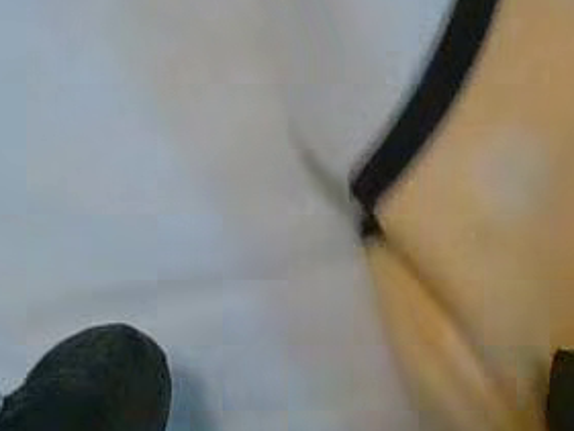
which farther point <507, 340> vs point <31, 172> ... point <31, 172>
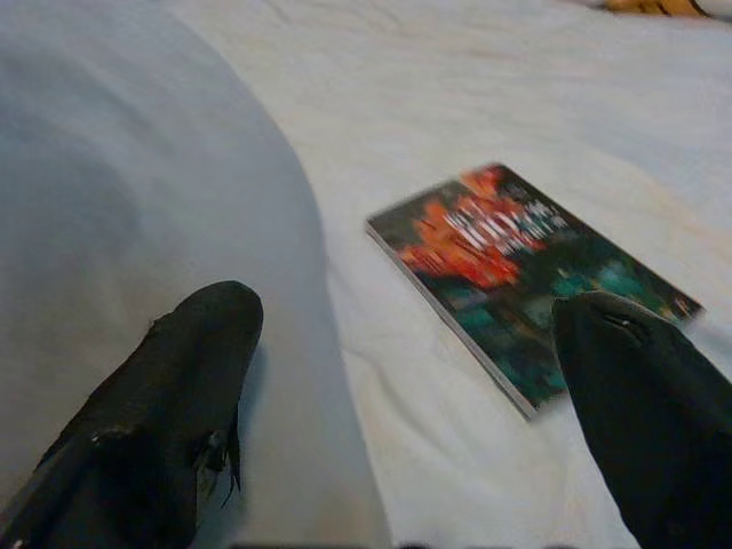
which farther point <607, 337> vs point <444, 193> ... point <444, 193>
